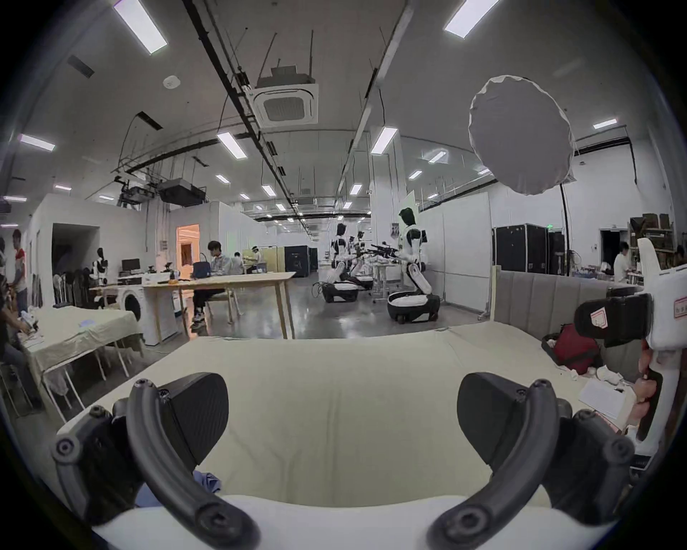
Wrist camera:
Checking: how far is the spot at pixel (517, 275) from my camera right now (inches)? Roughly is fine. 36 inches, roughly.
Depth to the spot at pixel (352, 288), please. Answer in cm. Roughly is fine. I'd say 390 centimetres.
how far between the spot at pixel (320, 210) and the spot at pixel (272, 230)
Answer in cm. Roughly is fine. Approximately 219 centimetres.
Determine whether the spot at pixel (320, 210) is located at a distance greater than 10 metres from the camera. no
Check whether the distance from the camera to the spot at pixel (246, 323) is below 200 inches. yes
